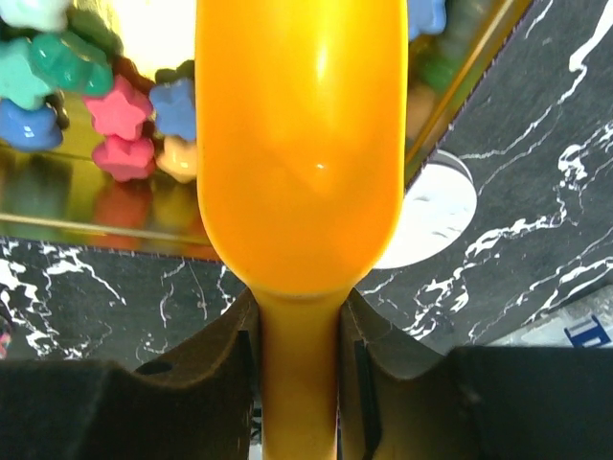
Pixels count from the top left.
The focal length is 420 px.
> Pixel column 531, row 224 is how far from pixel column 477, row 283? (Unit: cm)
~6.5 cm
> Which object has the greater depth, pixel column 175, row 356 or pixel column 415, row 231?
pixel column 415, row 231
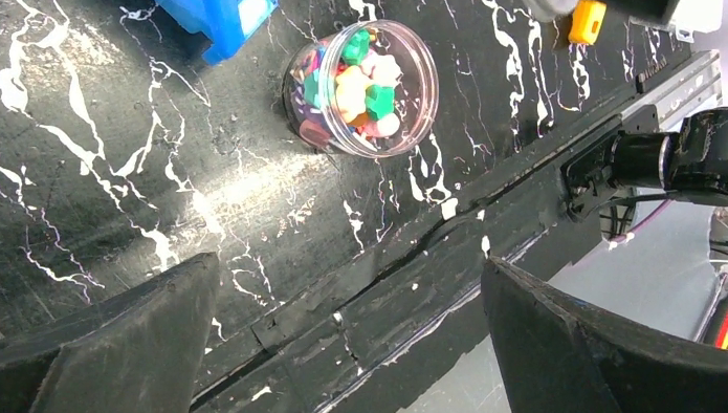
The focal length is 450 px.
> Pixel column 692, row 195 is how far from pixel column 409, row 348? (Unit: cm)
~31.9 cm
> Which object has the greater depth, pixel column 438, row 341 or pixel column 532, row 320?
pixel column 438, row 341
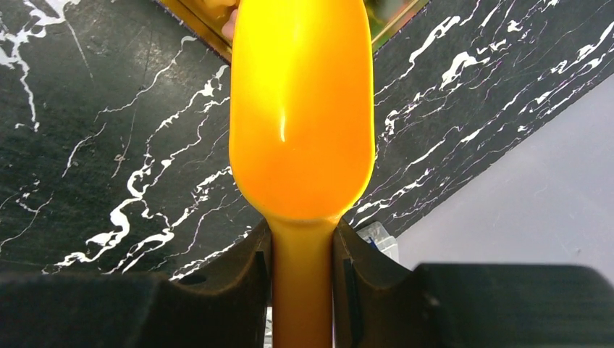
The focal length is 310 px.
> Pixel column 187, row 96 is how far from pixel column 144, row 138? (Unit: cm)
~4.5 cm
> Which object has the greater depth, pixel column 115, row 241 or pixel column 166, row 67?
pixel column 115, row 241
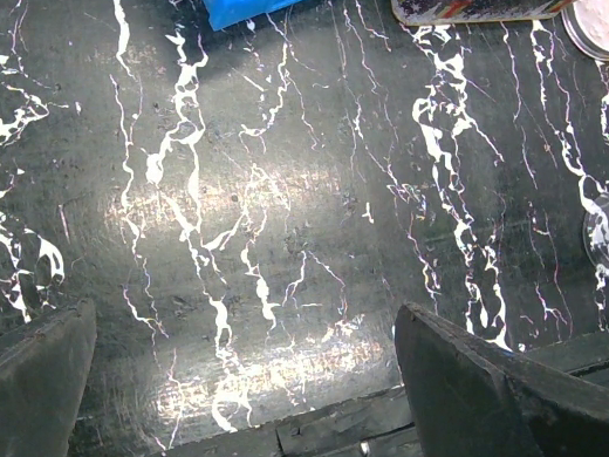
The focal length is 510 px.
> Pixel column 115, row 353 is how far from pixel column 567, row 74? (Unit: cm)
~44.7 cm
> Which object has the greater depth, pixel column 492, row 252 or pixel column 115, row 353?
pixel column 492, row 252
